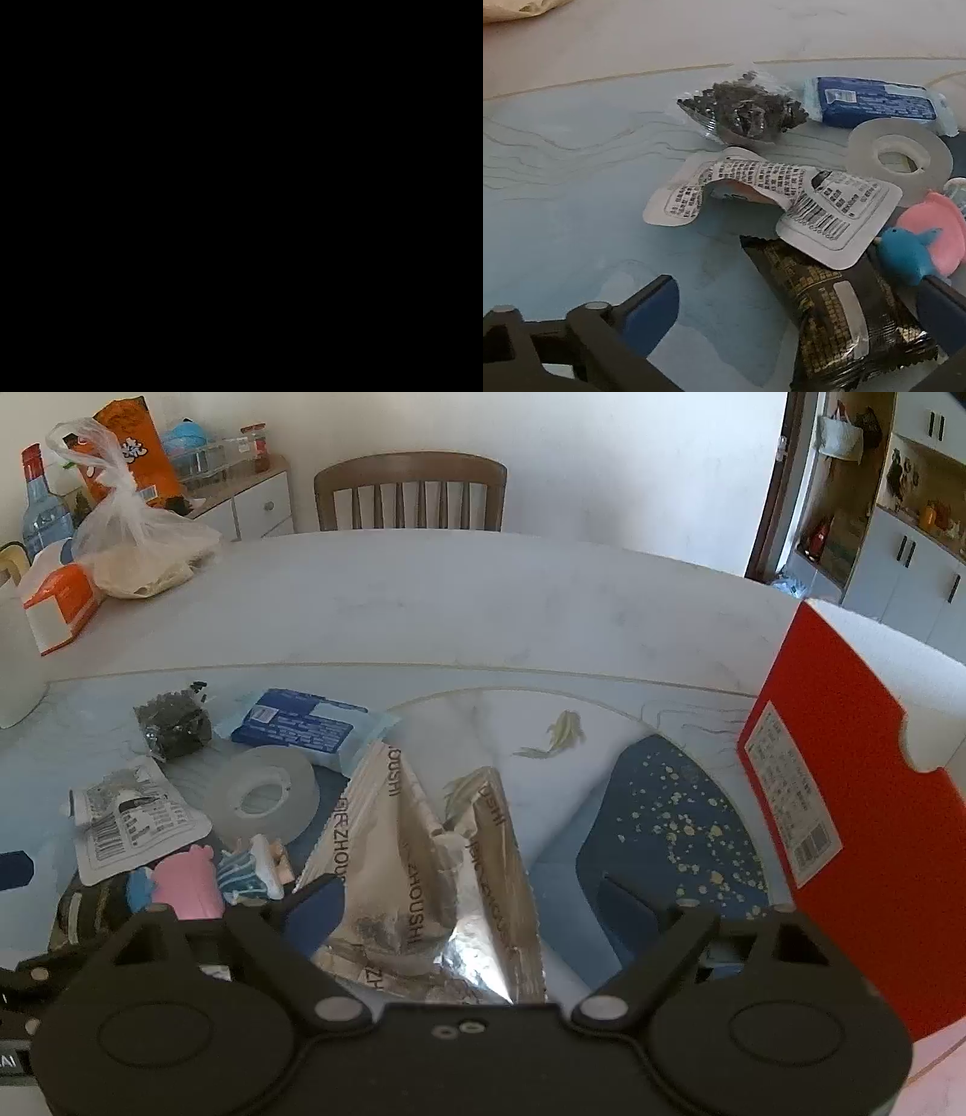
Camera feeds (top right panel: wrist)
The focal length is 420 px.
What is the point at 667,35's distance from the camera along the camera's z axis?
332mm

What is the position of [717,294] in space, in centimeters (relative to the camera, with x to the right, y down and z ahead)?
(-0.4, 4.1, 17.4)

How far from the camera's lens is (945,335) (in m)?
0.103

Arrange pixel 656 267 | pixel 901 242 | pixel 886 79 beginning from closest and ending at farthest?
pixel 901 242 → pixel 656 267 → pixel 886 79

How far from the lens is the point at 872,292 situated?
0.137 m

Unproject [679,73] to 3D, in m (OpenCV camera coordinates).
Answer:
(-0.034, -0.085, 0.291)

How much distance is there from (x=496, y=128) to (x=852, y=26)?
299 millimetres

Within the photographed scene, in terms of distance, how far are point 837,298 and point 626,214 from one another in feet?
0.373

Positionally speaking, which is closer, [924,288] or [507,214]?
[924,288]

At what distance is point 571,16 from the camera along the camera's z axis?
379mm

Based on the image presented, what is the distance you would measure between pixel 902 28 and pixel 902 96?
0.467 feet

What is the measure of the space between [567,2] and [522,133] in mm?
229

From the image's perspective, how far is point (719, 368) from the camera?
5.97 inches

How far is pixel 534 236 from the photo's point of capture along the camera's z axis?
0.200m

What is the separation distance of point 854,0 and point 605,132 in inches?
11.25

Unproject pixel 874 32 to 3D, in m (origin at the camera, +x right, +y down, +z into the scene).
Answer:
(0.126, -0.143, 0.331)

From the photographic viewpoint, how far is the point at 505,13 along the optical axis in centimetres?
36.6

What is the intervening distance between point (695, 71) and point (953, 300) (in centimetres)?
23.8

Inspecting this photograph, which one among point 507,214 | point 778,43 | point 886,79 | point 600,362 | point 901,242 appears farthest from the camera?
point 778,43

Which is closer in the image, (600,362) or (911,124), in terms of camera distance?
(600,362)

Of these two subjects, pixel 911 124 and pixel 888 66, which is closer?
pixel 911 124

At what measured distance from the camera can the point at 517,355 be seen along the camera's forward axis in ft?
0.239

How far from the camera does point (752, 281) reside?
6.98 inches
